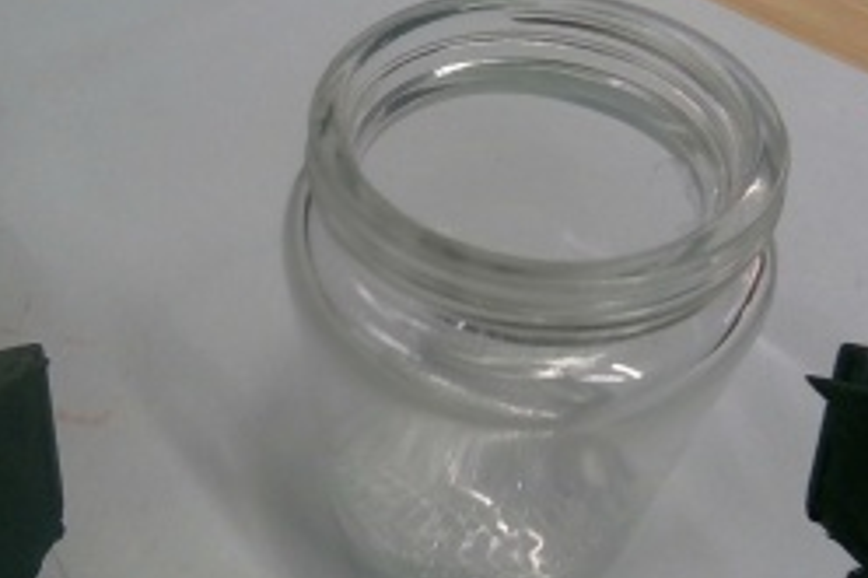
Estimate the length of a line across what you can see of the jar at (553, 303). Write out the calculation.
Physical size ≈ 12.8 cm
Edges: (292, 274), (758, 326)
Size in the image = sqrt((758 - 292)^2 + (326 - 274)^2) = 469 px
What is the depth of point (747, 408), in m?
0.188
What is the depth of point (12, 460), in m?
0.073
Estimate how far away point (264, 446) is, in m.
0.187
